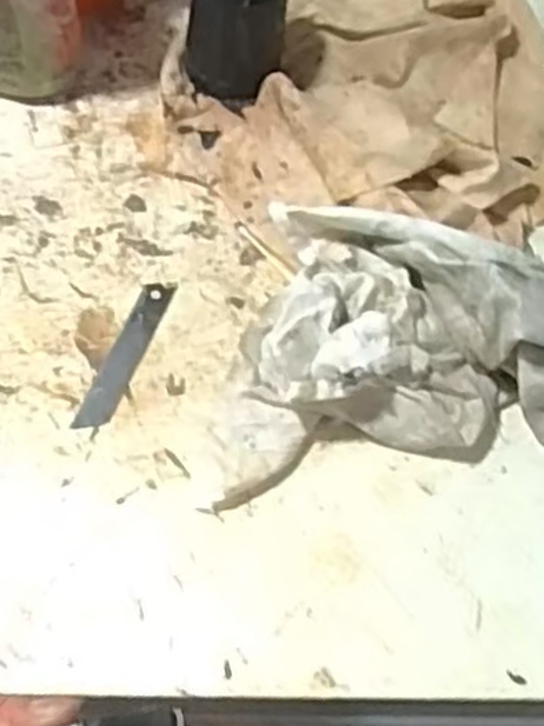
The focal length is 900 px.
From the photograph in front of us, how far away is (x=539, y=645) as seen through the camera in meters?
0.42

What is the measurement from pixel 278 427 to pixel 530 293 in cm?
13.9

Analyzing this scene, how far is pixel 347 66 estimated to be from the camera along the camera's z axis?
57.2cm

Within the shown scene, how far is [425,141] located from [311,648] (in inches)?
11.46

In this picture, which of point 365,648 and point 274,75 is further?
point 274,75

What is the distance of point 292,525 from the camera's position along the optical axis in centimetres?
43.9

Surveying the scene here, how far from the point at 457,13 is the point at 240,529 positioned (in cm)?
37.3

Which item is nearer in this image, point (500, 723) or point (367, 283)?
point (367, 283)

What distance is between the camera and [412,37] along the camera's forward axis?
1.924ft

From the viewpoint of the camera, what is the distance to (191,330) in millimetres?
491

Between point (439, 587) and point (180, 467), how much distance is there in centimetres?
13.9

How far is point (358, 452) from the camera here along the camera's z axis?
46.1cm

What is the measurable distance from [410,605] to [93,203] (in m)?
0.29

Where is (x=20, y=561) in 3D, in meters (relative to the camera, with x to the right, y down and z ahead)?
(-0.119, 0.093, 0.418)

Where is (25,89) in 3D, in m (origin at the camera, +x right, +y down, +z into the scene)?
(-0.153, -0.170, 0.550)

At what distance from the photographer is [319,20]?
0.59 m

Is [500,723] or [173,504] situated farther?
[500,723]

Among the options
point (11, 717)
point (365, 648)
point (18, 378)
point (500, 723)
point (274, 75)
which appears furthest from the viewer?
point (500, 723)

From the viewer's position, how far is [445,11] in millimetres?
590

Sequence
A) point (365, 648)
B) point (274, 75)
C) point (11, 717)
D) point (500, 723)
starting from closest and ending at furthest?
point (11, 717) < point (365, 648) < point (274, 75) < point (500, 723)

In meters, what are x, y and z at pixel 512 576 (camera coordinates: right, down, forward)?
(0.116, 0.103, 0.435)

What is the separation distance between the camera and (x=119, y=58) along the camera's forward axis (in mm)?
590

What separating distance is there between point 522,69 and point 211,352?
302 mm
